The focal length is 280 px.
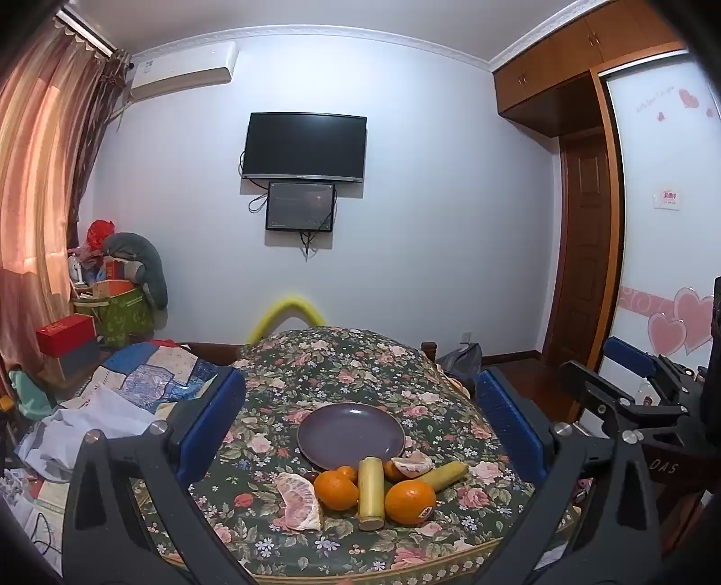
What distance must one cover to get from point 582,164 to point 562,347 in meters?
1.568

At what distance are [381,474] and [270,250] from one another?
59.66 inches

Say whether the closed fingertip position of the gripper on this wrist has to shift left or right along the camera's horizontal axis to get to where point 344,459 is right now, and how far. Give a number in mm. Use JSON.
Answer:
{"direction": "left", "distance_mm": 28}

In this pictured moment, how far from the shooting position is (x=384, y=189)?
168.7 centimetres

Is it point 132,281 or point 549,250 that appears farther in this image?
point 549,250

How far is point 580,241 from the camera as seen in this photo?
1.695 m

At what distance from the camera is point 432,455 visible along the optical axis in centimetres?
42.7

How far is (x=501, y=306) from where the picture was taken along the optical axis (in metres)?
2.032

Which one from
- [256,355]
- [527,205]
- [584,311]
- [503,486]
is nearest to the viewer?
[503,486]

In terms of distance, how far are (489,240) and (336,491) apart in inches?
78.28

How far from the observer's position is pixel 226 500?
264 mm

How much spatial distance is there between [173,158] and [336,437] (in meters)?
1.903

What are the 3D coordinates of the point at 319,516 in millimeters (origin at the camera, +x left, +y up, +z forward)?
(54, -293, 266)

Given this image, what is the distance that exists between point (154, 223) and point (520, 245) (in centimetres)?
271.8

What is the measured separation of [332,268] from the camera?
1.726 meters

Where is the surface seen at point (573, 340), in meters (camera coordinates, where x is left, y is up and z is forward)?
(-1.747, -0.413, 1.766)

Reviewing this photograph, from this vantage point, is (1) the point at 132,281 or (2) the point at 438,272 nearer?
(1) the point at 132,281

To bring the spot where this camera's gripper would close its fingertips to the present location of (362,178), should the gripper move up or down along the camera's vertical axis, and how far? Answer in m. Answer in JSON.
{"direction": "up", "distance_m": 0.706}

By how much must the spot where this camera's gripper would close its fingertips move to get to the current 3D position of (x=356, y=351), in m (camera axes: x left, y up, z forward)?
(0.014, -0.159, 0.738)

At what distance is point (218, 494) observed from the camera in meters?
0.269

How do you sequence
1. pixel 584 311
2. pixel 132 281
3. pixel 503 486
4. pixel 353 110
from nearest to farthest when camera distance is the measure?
pixel 503 486 < pixel 132 281 < pixel 353 110 < pixel 584 311

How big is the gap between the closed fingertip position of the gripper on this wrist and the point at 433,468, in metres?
0.393

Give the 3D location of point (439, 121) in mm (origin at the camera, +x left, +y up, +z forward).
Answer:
(-553, 1201, 1651)

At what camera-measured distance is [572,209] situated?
5.733 feet

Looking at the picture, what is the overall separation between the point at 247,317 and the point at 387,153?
4.583 ft

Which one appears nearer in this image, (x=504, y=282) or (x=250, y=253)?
(x=250, y=253)

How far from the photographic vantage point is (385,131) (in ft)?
5.280
